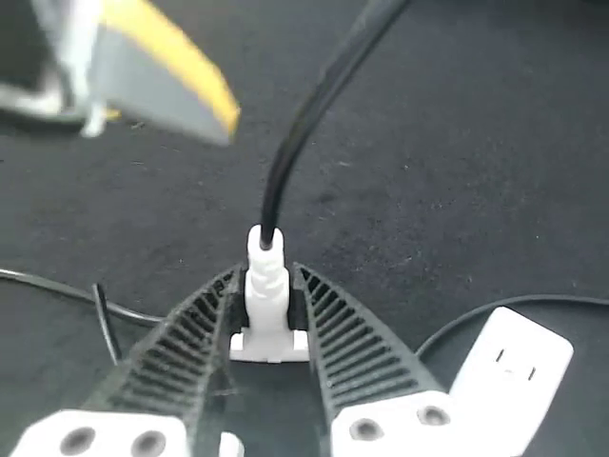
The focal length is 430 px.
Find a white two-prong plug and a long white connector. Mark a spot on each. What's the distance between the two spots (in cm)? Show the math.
White two-prong plug: at (510, 375), depth ≈ 16.2 cm
Long white connector: at (269, 342), depth ≈ 13.3 cm
Gap across the image ≈ 9.0 cm
Depth gap = 16.2 - 13.3 = 2.9 cm
Straight-line distance = √(gap across the image² + depth gap²) = √(9.0² + 2.9²) = 9.5 cm
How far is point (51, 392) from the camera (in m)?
0.19
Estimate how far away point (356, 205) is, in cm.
23.5
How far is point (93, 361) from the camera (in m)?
0.20
